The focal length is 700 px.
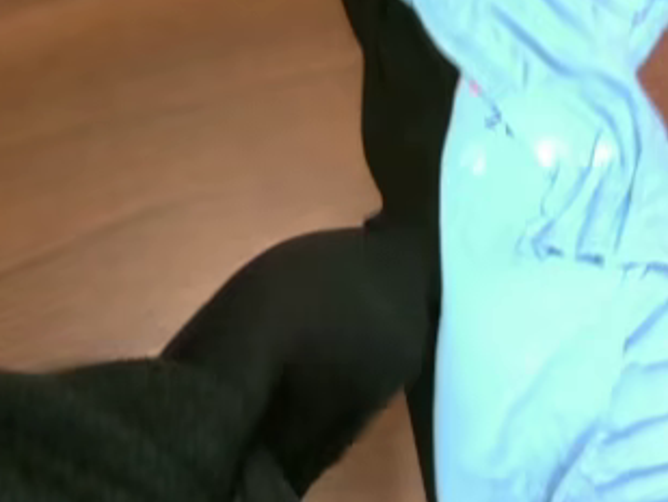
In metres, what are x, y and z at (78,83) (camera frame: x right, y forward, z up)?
(-0.236, 0.615, 0.155)

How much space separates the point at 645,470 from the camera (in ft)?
1.65

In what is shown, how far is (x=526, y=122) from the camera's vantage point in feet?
1.89

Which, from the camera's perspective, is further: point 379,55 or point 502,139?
point 379,55

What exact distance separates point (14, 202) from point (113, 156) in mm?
96

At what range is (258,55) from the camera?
625 mm

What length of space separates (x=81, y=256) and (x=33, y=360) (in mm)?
92

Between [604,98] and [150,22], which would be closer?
[604,98]

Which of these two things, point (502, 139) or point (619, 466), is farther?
point (502, 139)

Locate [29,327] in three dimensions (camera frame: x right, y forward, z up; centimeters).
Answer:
(-24.6, 54.0, -6.3)

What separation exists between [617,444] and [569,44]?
0.31m

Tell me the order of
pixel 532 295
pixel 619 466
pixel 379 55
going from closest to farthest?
pixel 619 466 → pixel 532 295 → pixel 379 55

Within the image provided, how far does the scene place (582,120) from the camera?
1.874 feet

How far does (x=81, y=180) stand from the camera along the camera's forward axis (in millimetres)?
583

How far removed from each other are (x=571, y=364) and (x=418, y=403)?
4.20 inches

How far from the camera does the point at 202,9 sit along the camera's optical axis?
0.64m

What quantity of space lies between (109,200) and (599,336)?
388 mm

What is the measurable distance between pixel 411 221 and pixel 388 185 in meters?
0.04

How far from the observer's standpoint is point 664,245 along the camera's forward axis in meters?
0.55

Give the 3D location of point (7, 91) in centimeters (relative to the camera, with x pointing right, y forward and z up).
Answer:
(-30.5, 61.1, 14.9)

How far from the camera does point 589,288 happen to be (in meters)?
0.54

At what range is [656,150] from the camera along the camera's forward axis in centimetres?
56.9

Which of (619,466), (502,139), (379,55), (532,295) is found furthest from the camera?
(379,55)
